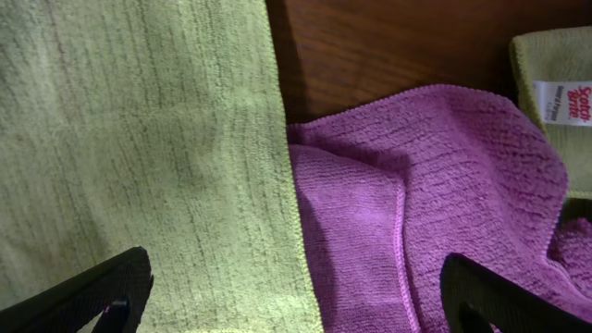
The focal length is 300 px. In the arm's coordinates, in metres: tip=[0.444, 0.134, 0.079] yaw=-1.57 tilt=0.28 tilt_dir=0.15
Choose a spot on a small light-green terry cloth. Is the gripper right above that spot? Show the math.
Small light-green terry cloth: pixel (144, 160)
Going straight down, the gripper lands at: (299, 212)
Gap right in the image ≈ -0.094 m
Gap up in the image ≈ 0.024 m
Image right, in the arm's axes = (cos(yaw), sin(yaw)) = (cos(-1.57), sin(-1.57)) = (0.001, -1.000)
Image up, in the arm's axes = (-sin(yaw), cos(yaw)) = (1.000, 0.001)
Move = gap right · image right + gap up · image up = -0.094 · (0.001, -1.000) + 0.024 · (1.000, 0.001) = (0.024, 0.094) m
Target = tip + move = (0.444, 0.134) + (0.024, 0.094) = (0.468, 0.228) m
Distance to move = √(0.024² + 0.094²) = 0.097 m
Lined up (within 0.02 m)? 0.097 ≥ 0.02, so no
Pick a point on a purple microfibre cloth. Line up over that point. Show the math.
Purple microfibre cloth: pixel (430, 177)
Going straight down, the gripper lands at: (299, 212)
Gap right in the image ≈ 0.075 m
Gap up in the image ≈ 0.017 m
Image right, in the arm's axes = (cos(yaw), sin(yaw)) = (cos(-1.57), sin(-1.57)) = (0.001, -1.000)
Image up, in the arm's axes = (-sin(yaw), cos(yaw)) = (1.000, 0.001)
Move = gap right · image right + gap up · image up = 0.075 · (0.001, -1.000) + 0.017 · (1.000, 0.001) = (0.017, -0.075) m
Target = tip + move = (0.444, 0.134) + (0.017, -0.075) = (0.461, 0.059) m
Distance to move = √(0.017² + (-0.075)²) = 0.077 m
Lined up before moving (within 0.02 m)? 0.077 ≥ 0.02, so no
